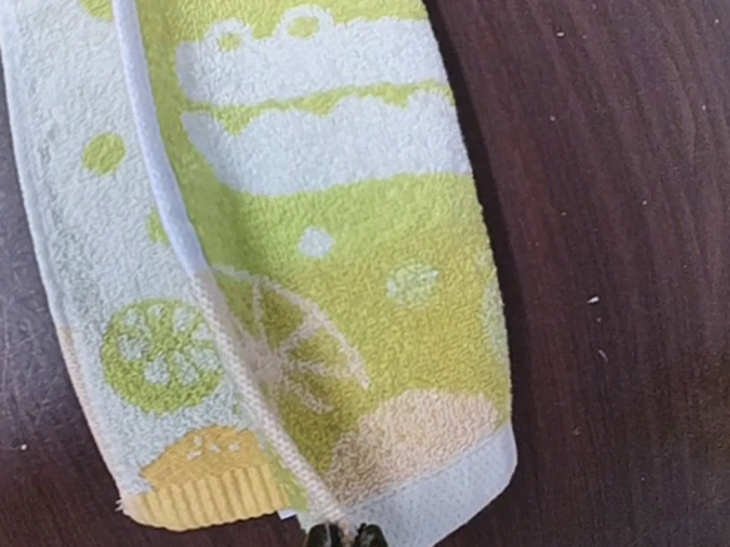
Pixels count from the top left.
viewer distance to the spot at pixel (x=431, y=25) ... 16.2 cm
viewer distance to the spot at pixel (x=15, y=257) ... 13.3 cm
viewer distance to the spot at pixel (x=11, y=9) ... 12.4 cm
